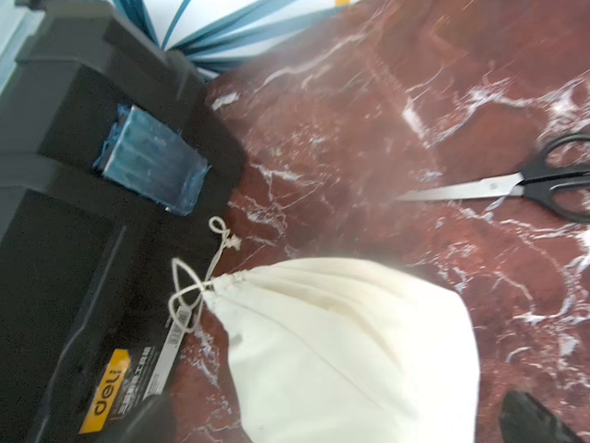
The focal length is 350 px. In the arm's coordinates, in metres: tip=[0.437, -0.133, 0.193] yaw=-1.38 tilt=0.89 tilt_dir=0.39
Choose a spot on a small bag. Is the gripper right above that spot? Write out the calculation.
Small bag: pixel (351, 343)
Going straight down, the gripper lands at: (375, 388)
Error right in the image ≈ -0.011 m
Error up in the image ≈ 0.021 m
Image right, in the arm's axes = (cos(yaw), sin(yaw)) = (cos(-1.38), sin(-1.38)) = (0.190, -0.982)
Image up, in the arm's axes = (-sin(yaw), cos(yaw)) = (0.982, 0.190)
Move = error right × image right + error up × image up = -0.011 × (0.190, -0.982) + 0.021 × (0.982, 0.190) = (0.019, 0.015) m
Target = tip + move = (0.437, -0.133) + (0.019, 0.015) = (0.456, -0.118) m
Distance to move = √(0.019² + 0.015²) = 0.024 m
Lined up (within 0.02 m)? 0.024 ≥ 0.02, so no
